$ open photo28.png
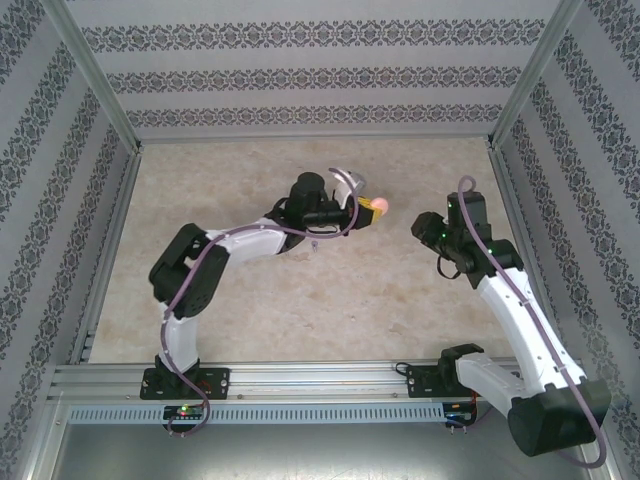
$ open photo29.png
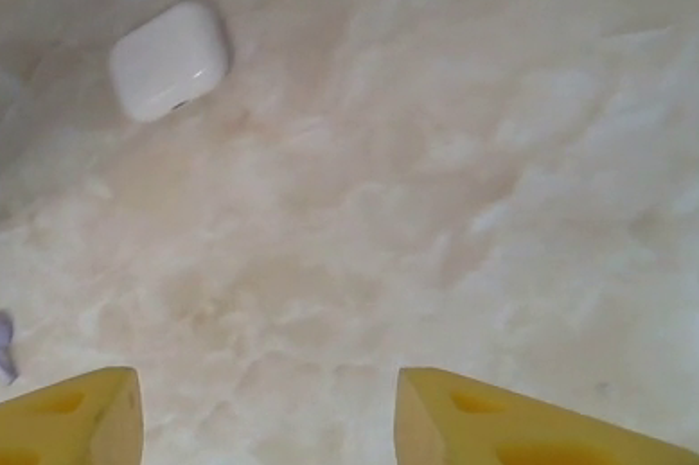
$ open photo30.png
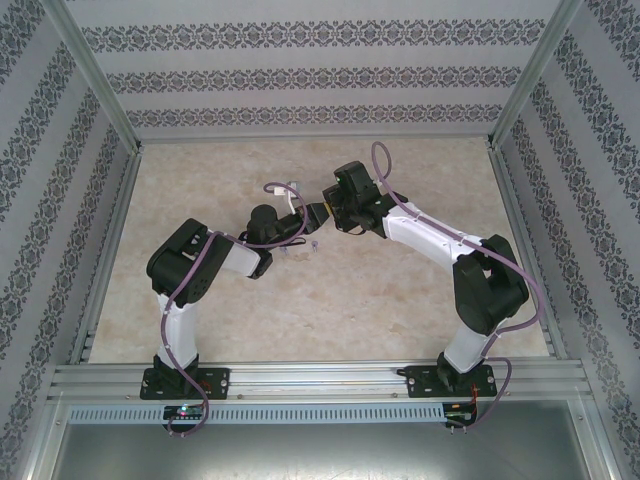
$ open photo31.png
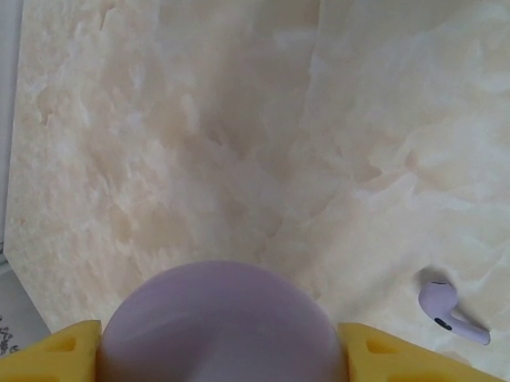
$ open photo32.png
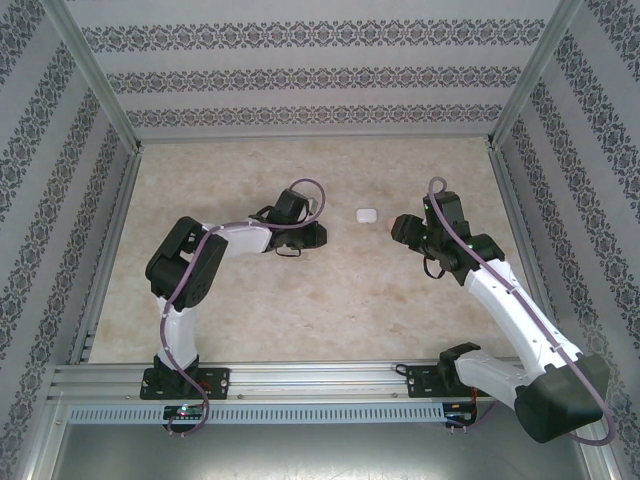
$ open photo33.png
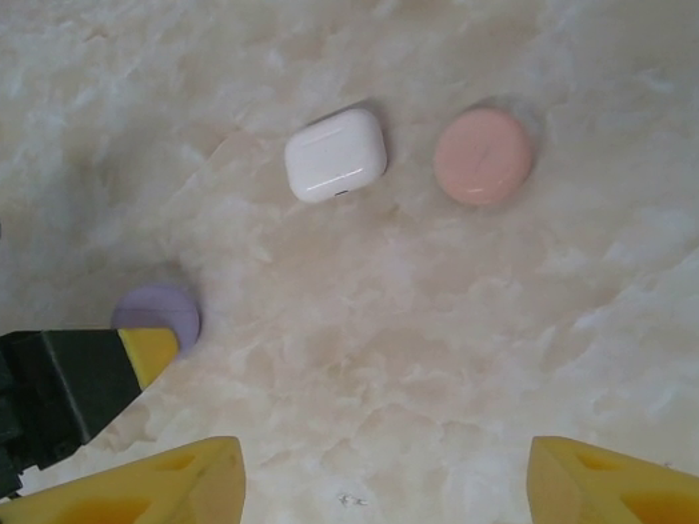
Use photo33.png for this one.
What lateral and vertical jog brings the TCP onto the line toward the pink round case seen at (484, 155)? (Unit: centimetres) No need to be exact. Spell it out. right: five centimetres; up: one centimetre
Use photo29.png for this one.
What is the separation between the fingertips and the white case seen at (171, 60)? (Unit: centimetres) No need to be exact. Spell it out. twenty-five centimetres
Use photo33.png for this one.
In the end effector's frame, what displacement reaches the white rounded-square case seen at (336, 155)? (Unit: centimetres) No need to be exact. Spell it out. left: three centimetres; up: zero centimetres; forward: twenty-two centimetres
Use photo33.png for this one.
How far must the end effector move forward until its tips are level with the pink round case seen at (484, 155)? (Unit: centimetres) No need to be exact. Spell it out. eighteen centimetres
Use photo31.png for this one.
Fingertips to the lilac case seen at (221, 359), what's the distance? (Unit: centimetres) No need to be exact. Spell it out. two centimetres
